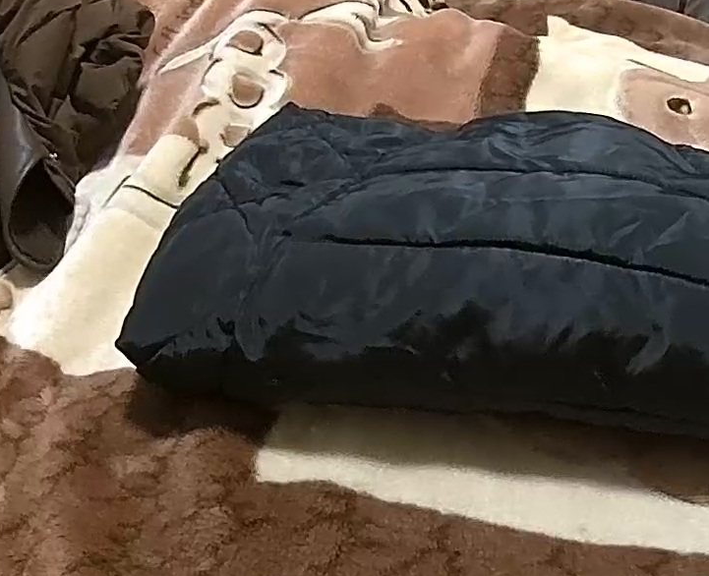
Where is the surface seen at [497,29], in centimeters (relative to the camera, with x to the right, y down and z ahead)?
(16.6, -34.8, 73.4)

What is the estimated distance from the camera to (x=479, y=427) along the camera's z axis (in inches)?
13.71

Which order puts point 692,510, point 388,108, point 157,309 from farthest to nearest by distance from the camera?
point 388,108 → point 157,309 → point 692,510

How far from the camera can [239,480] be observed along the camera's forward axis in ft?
1.04

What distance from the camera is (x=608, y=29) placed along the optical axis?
3.402ft

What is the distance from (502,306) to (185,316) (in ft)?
0.58

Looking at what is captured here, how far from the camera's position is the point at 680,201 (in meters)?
0.33

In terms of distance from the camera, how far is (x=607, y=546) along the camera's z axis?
0.905 feet

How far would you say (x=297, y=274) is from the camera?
1.099 ft

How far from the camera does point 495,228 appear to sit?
32.3 centimetres

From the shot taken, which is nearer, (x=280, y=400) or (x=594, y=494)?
(x=594, y=494)

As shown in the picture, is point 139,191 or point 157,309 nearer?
point 157,309

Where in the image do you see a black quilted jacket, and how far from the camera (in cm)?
(521,274), 30.5 cm

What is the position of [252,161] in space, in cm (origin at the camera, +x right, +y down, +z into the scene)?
(-7.8, -9.5, 44.1)

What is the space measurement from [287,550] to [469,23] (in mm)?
721

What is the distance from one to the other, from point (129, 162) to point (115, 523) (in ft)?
1.46

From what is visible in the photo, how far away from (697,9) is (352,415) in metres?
3.27

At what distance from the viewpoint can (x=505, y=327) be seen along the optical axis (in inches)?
11.71
